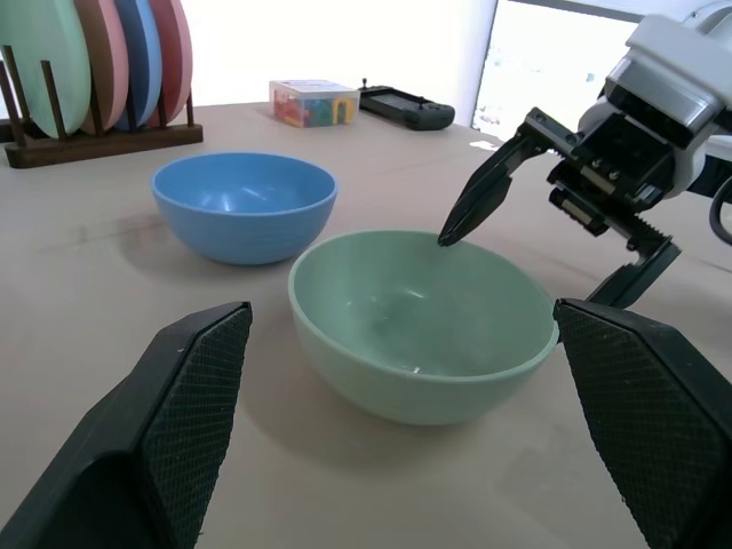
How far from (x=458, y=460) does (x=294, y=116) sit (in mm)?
614

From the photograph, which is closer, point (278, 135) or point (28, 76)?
point (28, 76)

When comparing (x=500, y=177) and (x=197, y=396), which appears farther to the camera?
(x=500, y=177)

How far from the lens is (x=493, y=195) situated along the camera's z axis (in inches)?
10.47

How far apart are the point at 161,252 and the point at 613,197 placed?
0.961ft

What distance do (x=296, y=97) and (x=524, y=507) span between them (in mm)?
637

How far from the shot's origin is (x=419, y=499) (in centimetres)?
18.1

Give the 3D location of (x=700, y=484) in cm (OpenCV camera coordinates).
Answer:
(4.5, 2.8, 6.1)

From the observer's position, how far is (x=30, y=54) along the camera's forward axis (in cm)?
46.6

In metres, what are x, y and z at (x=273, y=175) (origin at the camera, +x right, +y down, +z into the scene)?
(-0.076, -0.085, 0.384)

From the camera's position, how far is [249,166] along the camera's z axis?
38.4 cm

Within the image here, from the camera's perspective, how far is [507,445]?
20.9cm

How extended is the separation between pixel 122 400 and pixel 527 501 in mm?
175

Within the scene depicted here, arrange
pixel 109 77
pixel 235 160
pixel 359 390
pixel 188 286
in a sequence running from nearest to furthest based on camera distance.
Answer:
1. pixel 359 390
2. pixel 188 286
3. pixel 235 160
4. pixel 109 77

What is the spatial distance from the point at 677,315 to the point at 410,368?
0.684 feet

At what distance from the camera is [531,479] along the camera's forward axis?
0.194 meters

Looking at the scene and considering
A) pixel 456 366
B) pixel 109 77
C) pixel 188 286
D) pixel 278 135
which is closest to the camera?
pixel 456 366

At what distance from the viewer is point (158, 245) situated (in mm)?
340

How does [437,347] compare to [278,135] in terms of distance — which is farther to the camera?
[278,135]

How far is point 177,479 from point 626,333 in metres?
0.074

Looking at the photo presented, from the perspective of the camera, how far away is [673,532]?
2.56 inches

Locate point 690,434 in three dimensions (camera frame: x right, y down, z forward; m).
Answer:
(0.045, 0.022, 0.062)

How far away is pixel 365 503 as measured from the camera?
17.7 cm
